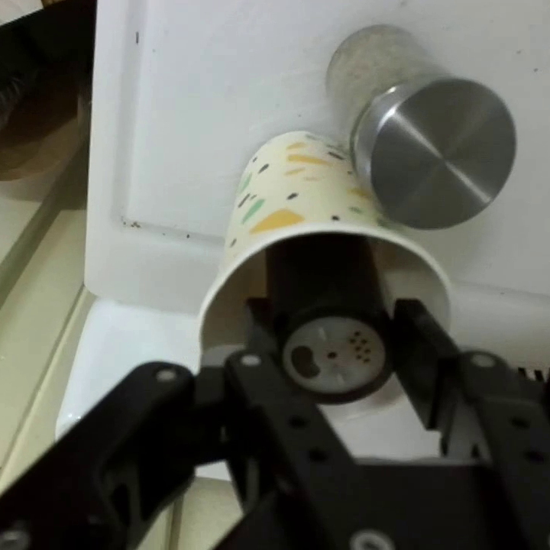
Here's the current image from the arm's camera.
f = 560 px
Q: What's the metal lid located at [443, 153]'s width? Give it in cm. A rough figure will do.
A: My estimate is 4 centimeters.
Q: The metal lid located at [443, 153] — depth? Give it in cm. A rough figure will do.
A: Depth: 16 centimeters.
